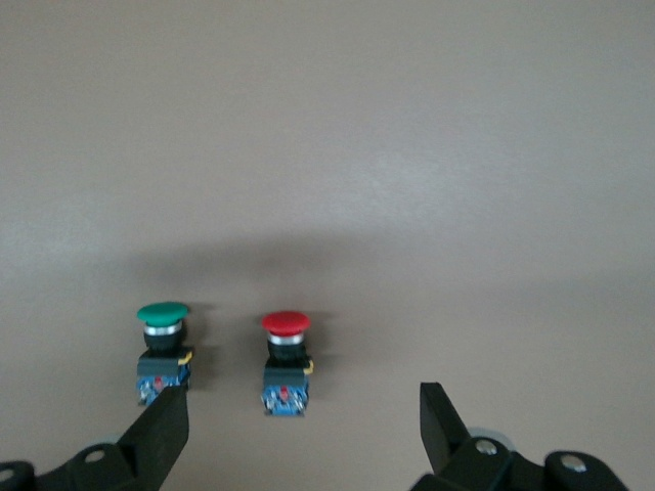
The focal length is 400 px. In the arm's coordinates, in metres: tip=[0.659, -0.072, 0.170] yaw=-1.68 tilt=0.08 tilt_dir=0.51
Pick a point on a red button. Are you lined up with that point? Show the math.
Red button: pixel (286, 363)
Going straight down, the gripper lands at: (324, 306)
Offset right in the image ≈ -0.031 m
Offset up in the image ≈ -0.042 m
Image right, in the arm's axes = (cos(yaw), sin(yaw)) = (cos(-1.68), sin(-1.68)) = (-0.109, -0.994)
Image up, in the arm's axes = (-sin(yaw), cos(yaw)) = (0.994, -0.109)
Move = offset right × image right + offset up × image up = -0.031 × (-0.109, -0.994) + (-0.042) × (0.994, -0.109) = (-0.038, 0.035) m
New position = tip + move = (0.659, -0.072) + (-0.038, 0.035) = (0.621, -0.037) m
Distance to move = √((-0.038)² + 0.035²) = 0.052 m
Lined up (within 0.02 m)? 0.052 ≥ 0.02, so no
